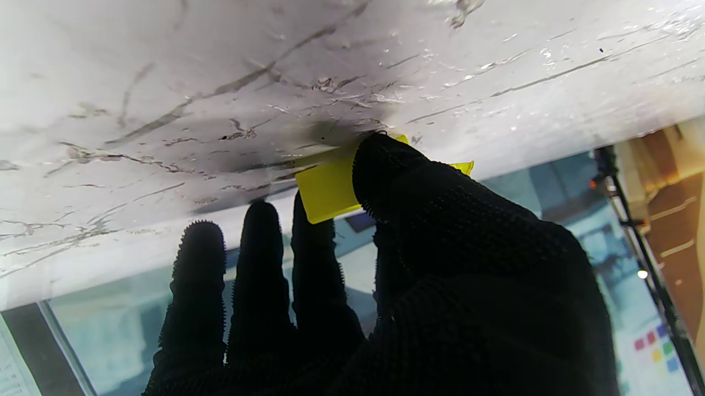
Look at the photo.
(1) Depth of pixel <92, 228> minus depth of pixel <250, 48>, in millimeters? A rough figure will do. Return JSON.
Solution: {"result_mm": 49}
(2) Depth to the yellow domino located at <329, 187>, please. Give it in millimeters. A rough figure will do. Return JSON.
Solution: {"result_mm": 94}
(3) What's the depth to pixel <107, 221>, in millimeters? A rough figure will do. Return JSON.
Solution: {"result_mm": 91}
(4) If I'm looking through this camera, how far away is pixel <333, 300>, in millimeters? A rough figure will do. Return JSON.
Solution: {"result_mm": 100}
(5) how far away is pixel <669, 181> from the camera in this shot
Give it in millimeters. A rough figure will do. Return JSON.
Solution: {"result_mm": 1067}
